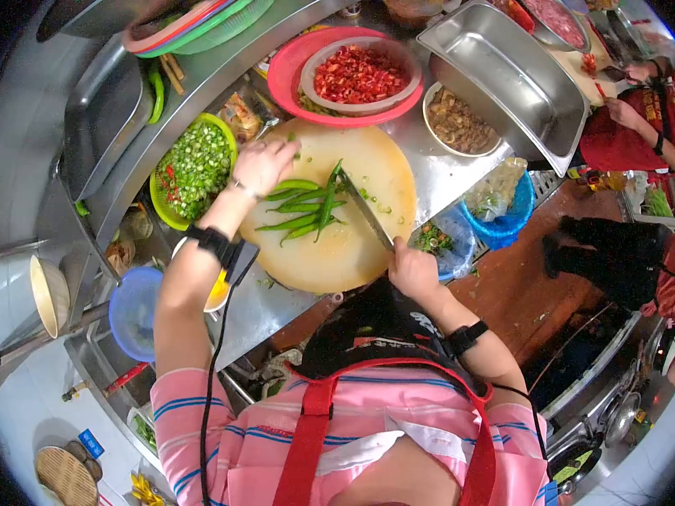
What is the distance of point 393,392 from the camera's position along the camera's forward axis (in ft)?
0.767

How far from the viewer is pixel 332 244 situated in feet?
1.686

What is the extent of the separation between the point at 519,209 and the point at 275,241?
0.984 metres

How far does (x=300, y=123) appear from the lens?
46.9 centimetres

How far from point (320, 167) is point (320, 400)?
0.409 meters

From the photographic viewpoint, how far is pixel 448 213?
39.82 inches

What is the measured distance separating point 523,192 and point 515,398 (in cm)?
96.0

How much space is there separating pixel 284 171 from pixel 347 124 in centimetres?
12.5

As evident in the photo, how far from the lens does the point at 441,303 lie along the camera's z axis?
382 mm

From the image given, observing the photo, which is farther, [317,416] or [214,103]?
[214,103]

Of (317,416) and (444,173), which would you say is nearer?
(317,416)

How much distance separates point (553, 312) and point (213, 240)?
1742mm

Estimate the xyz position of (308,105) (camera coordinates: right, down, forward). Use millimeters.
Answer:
(-56, -281, 435)

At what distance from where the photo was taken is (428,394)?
8.96 inches

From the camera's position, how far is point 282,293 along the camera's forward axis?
1.867ft

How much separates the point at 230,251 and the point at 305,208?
194 millimetres

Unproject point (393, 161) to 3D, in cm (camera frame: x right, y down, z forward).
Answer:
(10.7, -17.7, 46.9)

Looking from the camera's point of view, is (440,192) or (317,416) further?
(440,192)

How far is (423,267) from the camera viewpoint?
408mm

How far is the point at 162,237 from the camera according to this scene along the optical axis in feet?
1.873

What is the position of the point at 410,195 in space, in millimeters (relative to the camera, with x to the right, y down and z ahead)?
(141, -112, 479)
